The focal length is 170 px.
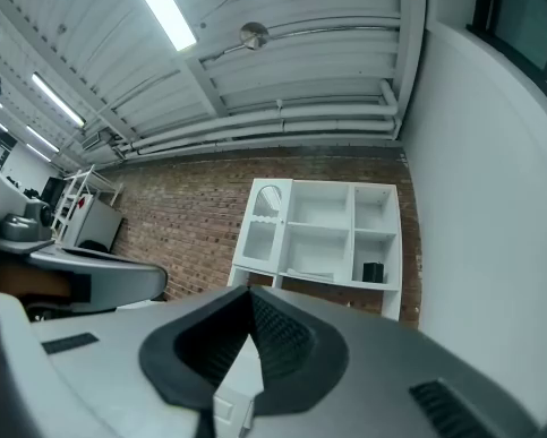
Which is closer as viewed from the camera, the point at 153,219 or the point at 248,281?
the point at 248,281

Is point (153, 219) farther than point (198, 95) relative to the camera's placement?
Yes

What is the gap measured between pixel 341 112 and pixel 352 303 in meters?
1.429

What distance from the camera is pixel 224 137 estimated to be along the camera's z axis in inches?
66.16

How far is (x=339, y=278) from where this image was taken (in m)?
1.107

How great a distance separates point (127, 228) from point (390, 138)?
3.308m

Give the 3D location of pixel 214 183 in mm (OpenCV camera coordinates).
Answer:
(-654, -389, 1797)

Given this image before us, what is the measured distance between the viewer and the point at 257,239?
110.0 centimetres

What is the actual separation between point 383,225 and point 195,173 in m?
2.037

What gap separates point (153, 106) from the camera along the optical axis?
173.7 centimetres

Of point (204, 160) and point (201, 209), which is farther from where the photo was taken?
point (204, 160)

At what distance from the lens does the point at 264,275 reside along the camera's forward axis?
1304 mm

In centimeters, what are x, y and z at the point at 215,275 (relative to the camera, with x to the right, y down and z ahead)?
(-49.4, 50.2, 140.8)

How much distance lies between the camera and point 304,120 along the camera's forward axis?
1426 millimetres

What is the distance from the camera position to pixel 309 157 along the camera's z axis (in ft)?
5.331

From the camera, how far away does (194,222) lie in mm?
1668

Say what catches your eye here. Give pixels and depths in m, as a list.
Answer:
- book (305, 274): 0.949 m
- shelf (324, 219): 1.302 m

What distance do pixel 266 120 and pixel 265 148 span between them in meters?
0.349
